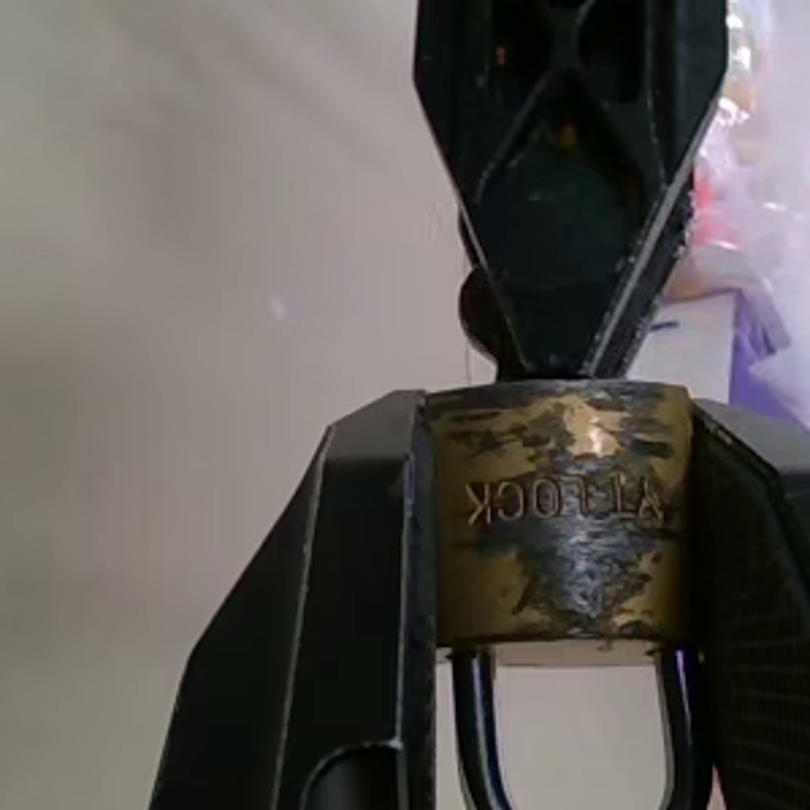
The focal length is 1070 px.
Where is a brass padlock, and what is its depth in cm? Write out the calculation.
Position in the image: (567, 524)
Opposite edges: (562, 383), (562, 640)
Span in the image = 640 − 383 = 257 px
Actual span ≈ 2.1 cm
Depth = focal length × actual span ÷ span in the image = 1070 × 2.1 ÷ 257 = 8.7 cm
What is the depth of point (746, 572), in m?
0.08
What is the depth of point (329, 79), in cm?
33.4
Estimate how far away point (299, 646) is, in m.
0.07
